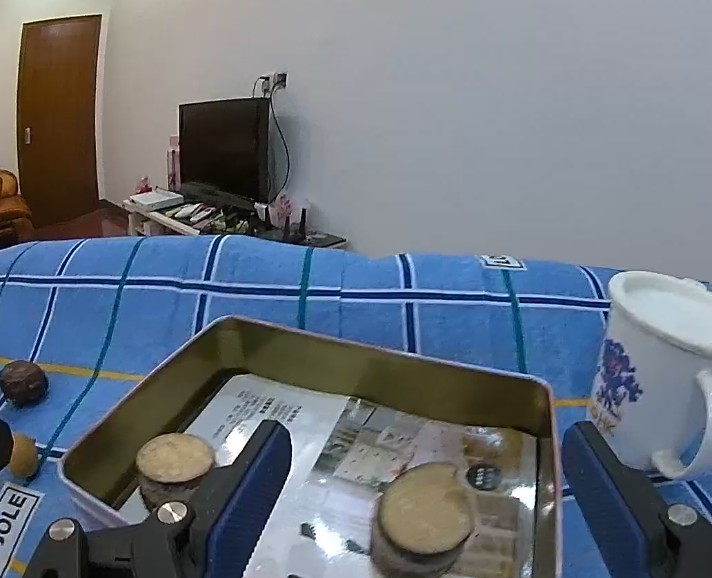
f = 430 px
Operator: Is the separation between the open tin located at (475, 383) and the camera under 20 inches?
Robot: yes
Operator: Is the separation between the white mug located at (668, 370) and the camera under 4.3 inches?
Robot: no
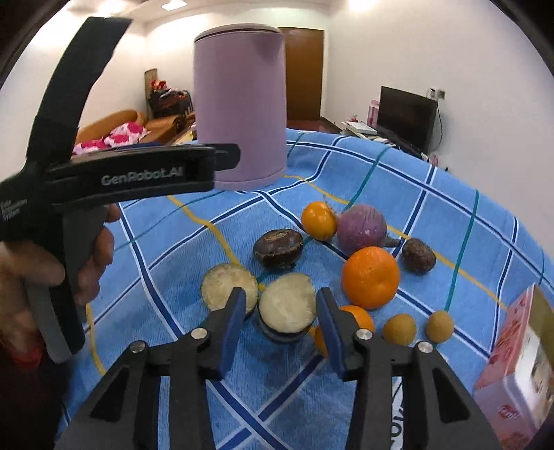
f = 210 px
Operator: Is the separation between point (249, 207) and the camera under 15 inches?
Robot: yes
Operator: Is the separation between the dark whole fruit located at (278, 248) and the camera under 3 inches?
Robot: no
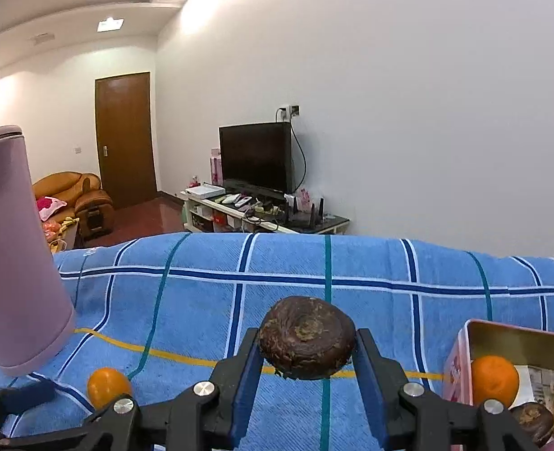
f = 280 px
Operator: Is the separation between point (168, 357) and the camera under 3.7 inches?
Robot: no
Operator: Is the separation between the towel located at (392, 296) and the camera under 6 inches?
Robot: no
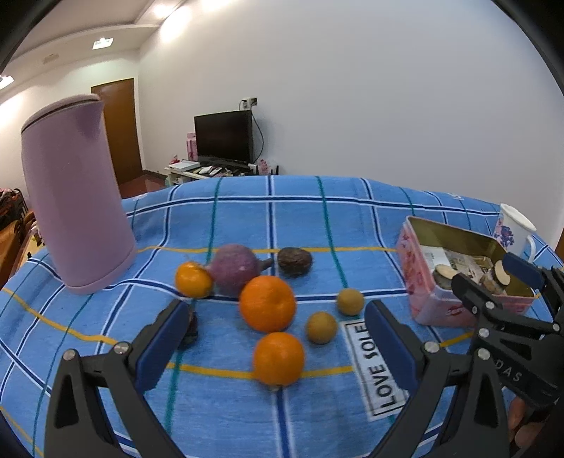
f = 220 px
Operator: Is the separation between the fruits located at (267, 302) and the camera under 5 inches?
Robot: no
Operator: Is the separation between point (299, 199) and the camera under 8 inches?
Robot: no
